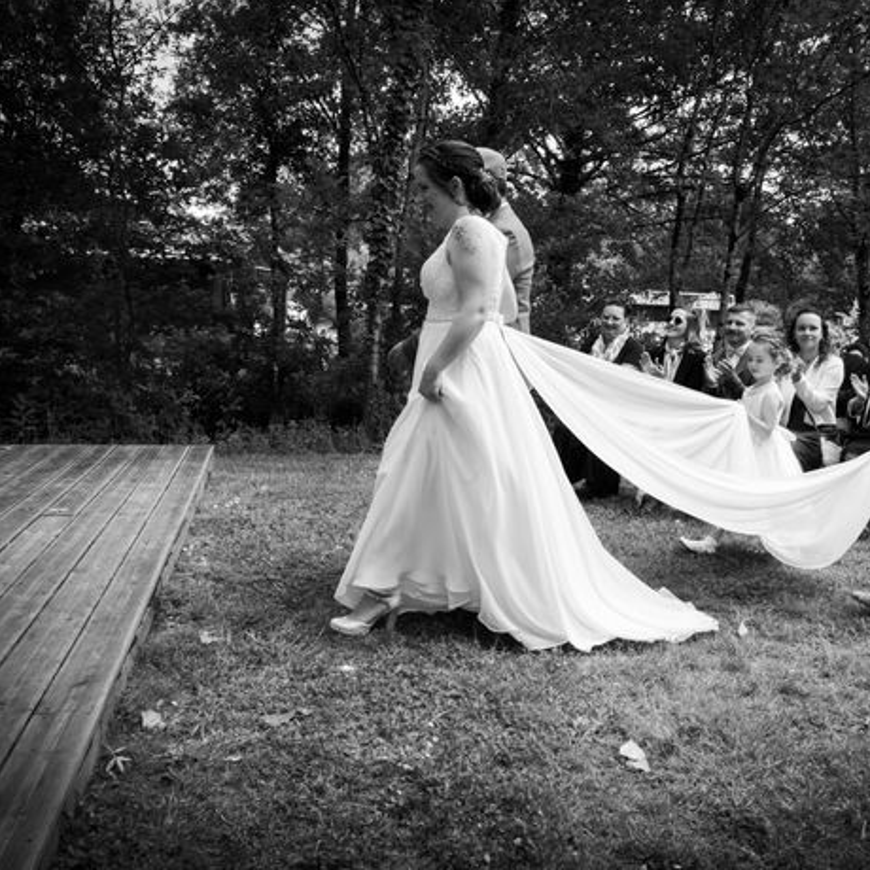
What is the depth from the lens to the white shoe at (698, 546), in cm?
579.1
